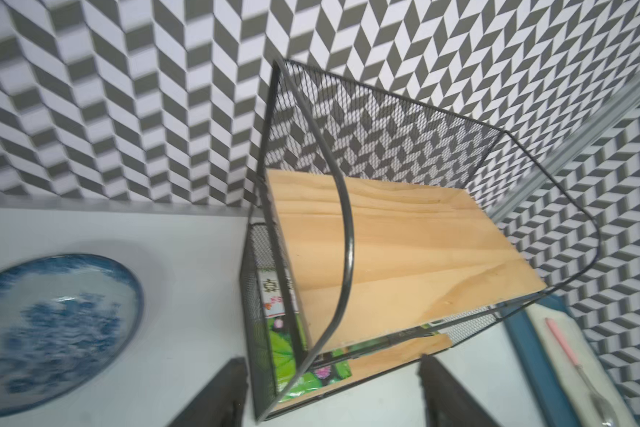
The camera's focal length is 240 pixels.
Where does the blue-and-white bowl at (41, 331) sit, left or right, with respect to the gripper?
left
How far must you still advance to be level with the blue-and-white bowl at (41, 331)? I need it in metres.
0.085
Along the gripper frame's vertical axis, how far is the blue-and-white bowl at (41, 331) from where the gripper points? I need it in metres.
0.089 down
